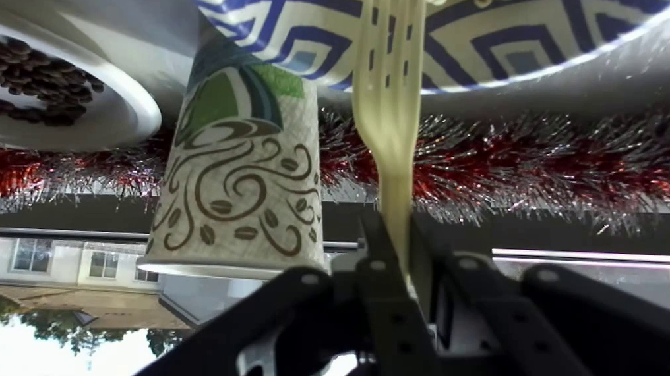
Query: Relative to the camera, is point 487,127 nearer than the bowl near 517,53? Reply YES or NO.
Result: NO.
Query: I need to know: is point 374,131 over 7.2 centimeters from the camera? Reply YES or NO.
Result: YES.
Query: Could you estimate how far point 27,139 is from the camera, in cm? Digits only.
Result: 35.5
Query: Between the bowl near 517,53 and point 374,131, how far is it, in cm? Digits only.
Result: 6.3
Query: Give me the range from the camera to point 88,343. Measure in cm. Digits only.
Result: 418.7
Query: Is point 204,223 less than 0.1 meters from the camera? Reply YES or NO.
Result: NO.
